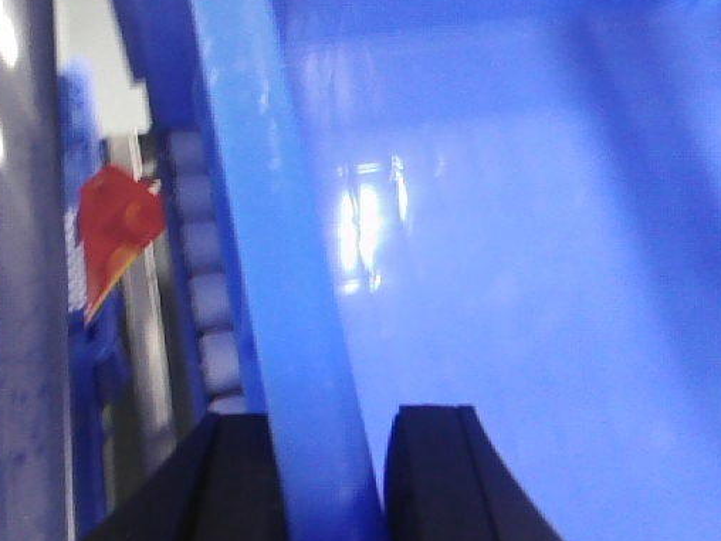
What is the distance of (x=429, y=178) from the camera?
31.3 cm

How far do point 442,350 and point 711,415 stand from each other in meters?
0.115

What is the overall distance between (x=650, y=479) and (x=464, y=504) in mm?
225

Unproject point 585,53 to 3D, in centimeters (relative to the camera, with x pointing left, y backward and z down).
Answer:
(-10.9, -34.7, -10.6)

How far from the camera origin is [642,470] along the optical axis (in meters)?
0.283

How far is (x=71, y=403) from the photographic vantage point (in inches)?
12.73

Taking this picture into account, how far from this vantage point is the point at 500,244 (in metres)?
0.302

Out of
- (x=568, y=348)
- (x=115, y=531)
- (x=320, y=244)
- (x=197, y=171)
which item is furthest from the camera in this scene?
(x=197, y=171)

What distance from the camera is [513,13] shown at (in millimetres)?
333

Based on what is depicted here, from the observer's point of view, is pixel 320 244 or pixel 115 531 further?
pixel 320 244

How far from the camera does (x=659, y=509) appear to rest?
280 mm

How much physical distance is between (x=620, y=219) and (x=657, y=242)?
1.8 cm

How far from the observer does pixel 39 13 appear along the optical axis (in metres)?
0.444

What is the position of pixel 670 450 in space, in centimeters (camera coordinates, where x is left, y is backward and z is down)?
(-12.2, -28.7, 7.1)

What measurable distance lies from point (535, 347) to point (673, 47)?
0.185 metres

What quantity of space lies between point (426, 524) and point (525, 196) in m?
0.248

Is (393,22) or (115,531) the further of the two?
(393,22)

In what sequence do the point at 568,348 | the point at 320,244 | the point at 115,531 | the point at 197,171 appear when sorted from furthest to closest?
the point at 197,171, the point at 568,348, the point at 320,244, the point at 115,531

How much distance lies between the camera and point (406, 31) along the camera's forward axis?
331 mm

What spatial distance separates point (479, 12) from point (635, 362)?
0.171 meters

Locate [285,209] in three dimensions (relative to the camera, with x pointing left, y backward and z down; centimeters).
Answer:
(1.5, -14.2, -1.2)

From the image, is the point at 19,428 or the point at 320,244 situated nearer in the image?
the point at 320,244

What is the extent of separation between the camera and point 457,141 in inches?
12.70
